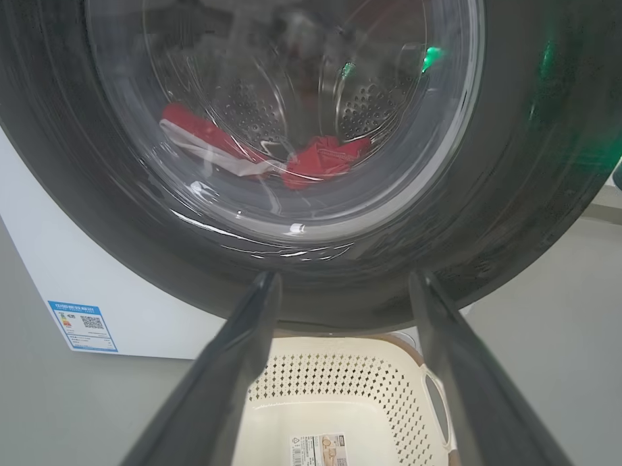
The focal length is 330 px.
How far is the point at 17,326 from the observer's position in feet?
1.837

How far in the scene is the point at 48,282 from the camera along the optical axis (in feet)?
1.404

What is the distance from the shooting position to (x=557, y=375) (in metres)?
0.577

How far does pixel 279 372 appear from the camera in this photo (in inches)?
18.90

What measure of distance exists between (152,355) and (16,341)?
220 mm

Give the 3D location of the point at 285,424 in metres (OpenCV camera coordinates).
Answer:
(-0.036, 0.274, 0.475)

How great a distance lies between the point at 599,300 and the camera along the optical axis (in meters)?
0.754

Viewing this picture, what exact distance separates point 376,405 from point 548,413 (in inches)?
12.04

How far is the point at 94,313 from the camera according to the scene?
1.515 ft

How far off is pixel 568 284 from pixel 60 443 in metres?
1.063

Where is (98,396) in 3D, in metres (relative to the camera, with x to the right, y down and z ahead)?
(-0.299, 0.232, 0.489)

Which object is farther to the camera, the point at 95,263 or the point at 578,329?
the point at 578,329

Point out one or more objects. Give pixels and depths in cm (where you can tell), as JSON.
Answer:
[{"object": "washing machine", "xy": [48, 274], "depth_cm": 41.9}, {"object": "clothes", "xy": [325, 160]}]

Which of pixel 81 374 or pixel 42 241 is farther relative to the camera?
pixel 81 374

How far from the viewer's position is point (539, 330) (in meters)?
0.660

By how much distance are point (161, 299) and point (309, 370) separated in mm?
228

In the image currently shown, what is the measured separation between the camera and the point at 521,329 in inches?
25.93

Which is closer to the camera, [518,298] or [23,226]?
[23,226]
